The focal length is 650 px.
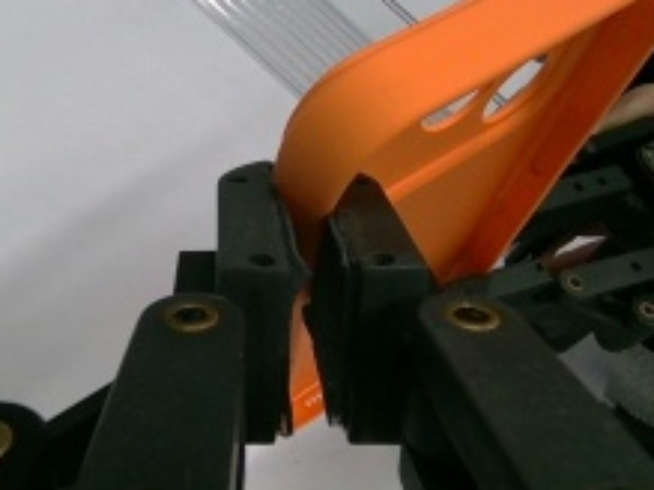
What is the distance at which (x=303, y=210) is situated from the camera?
101 mm

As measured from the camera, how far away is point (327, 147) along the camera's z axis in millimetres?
95

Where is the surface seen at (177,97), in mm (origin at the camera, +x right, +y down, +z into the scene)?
(-70, -69, 295)

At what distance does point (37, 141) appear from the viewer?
24.2 cm

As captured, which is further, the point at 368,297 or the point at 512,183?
the point at 512,183

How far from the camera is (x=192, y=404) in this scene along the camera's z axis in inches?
2.41

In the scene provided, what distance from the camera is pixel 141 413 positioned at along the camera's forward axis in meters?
0.060

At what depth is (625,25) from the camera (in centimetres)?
14.1

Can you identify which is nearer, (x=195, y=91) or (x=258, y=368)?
(x=258, y=368)

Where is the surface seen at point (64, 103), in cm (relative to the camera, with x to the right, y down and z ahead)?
(-11.0, -5.9, 25.9)

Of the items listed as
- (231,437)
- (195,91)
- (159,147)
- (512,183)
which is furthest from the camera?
(195,91)

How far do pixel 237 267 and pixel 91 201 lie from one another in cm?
17.8

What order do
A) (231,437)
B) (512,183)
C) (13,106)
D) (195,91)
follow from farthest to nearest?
(195,91) > (13,106) > (512,183) > (231,437)

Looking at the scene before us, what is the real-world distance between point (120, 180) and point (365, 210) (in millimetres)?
179

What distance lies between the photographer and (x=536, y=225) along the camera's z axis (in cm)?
24.1

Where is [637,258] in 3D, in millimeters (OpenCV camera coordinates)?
(99, 4, 221)

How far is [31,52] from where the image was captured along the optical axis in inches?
10.37

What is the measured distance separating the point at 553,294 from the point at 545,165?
0.152 ft

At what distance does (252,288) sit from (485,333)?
28 millimetres

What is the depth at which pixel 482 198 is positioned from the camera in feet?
0.628

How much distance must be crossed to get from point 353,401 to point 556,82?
10.8 cm

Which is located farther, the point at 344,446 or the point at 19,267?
the point at 344,446

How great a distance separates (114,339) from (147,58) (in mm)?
146
